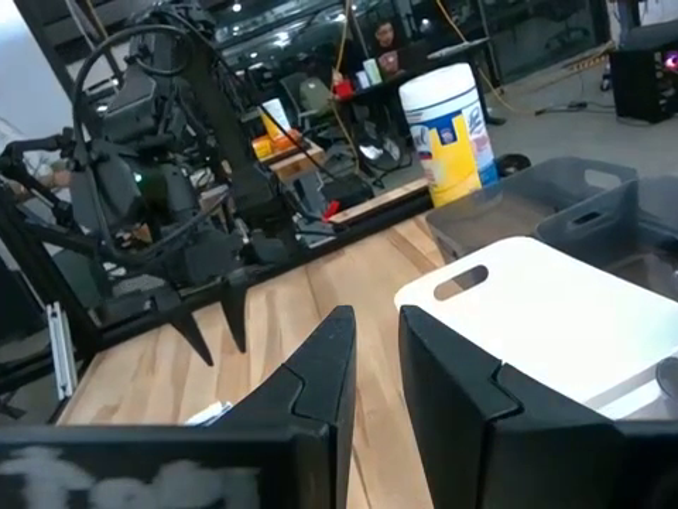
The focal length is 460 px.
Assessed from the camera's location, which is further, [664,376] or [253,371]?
[253,371]

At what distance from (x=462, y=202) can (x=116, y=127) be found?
39.1 cm

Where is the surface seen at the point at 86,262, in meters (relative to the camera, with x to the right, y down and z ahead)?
(-0.412, 0.013, 0.749)

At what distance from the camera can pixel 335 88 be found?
3719 millimetres

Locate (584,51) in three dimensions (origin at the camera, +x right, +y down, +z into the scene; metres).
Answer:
(2.394, -1.980, 4.441)

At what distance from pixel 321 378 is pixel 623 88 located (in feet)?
12.89

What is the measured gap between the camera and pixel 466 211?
569 mm

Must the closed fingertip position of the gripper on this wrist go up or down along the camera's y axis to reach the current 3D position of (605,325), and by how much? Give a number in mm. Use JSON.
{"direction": "down", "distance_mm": 36}

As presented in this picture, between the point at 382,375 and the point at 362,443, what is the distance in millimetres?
81

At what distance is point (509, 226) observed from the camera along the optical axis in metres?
0.59

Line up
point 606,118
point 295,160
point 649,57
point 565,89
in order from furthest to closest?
point 565,89 > point 606,118 > point 649,57 > point 295,160

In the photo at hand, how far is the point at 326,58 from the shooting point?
3.81 meters

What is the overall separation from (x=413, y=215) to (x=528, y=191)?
9.36 inches

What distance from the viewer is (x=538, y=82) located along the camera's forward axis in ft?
15.00

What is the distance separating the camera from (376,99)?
151.14 inches

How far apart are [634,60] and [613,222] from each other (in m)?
3.37

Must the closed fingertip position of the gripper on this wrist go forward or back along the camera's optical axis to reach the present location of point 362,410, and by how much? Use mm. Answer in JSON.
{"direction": "forward", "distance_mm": 302}

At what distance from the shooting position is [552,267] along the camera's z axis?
0.39 metres

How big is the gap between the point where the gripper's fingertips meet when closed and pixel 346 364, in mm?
34

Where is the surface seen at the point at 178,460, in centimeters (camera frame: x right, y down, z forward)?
(-1.2, 1.5, 3.4)

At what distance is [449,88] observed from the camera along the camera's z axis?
2.058 feet

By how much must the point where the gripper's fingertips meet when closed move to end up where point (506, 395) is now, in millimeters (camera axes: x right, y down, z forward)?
(13, 1, -45)

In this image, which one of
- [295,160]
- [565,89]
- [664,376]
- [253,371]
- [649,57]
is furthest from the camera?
[565,89]

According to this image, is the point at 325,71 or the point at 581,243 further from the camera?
the point at 325,71

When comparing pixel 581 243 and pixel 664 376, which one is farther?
pixel 581 243

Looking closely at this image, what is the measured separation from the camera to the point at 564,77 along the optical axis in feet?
15.15

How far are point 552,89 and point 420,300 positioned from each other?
484.1 cm
